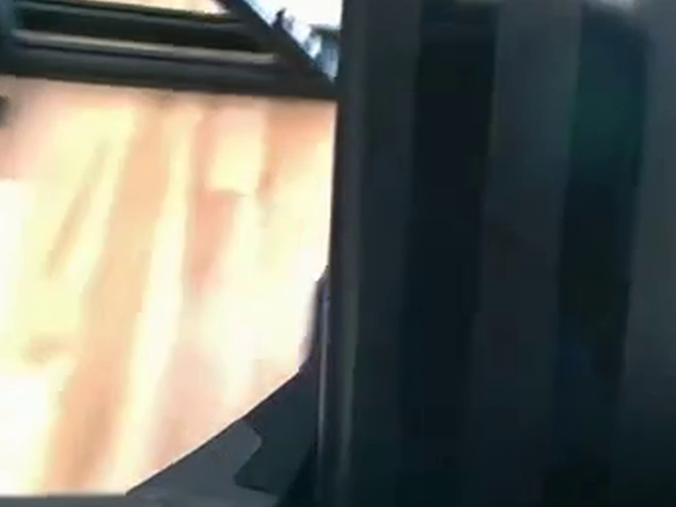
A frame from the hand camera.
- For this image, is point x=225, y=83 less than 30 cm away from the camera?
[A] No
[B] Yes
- [A] No
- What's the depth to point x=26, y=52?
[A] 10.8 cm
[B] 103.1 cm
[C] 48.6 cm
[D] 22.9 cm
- [C] 48.6 cm
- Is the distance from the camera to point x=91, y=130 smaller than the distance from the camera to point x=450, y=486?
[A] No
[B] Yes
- [A] No
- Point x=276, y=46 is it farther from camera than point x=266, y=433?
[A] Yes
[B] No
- [A] Yes
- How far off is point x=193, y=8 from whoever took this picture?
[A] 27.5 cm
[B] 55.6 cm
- [B] 55.6 cm
